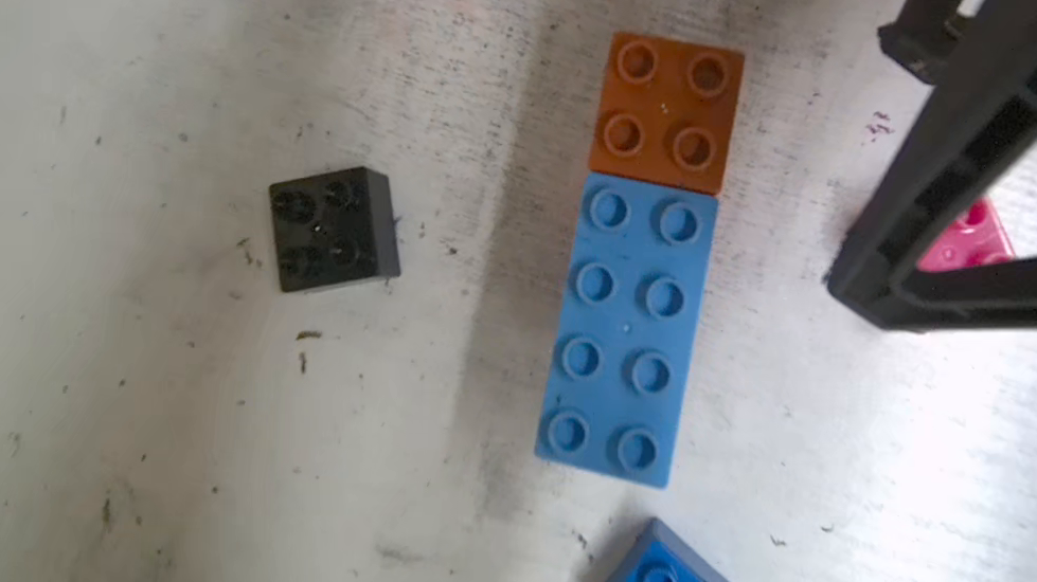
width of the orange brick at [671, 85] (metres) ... 0.031
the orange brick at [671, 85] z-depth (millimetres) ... 163
